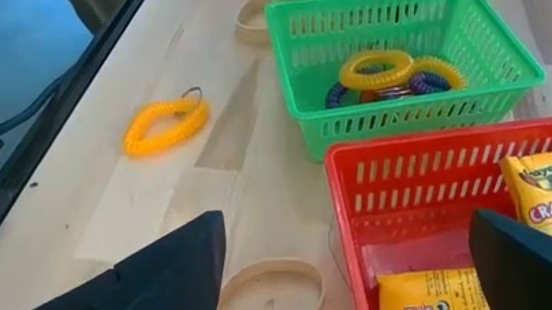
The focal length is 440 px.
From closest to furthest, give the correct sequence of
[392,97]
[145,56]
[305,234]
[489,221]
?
[489,221] < [305,234] < [392,97] < [145,56]

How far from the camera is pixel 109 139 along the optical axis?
31.1 cm

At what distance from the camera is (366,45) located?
330 millimetres

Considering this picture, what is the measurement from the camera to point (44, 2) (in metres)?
1.985

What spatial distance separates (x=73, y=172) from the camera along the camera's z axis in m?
0.295

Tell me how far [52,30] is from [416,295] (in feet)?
6.495

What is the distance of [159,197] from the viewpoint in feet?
0.912

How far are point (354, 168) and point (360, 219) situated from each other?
0.134 feet

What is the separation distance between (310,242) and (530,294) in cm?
17.6

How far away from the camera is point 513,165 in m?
0.223

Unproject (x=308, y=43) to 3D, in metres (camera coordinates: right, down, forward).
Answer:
(0.024, -0.082, 0.323)

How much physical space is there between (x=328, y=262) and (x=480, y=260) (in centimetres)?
15.1

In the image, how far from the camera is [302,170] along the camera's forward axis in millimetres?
284

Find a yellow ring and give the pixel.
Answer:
[166,124]

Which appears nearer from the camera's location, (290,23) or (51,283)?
(51,283)

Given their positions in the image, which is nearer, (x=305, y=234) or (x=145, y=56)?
(x=305, y=234)

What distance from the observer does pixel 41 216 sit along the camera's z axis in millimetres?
276

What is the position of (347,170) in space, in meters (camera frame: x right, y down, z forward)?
(0.038, 0.008, 0.227)
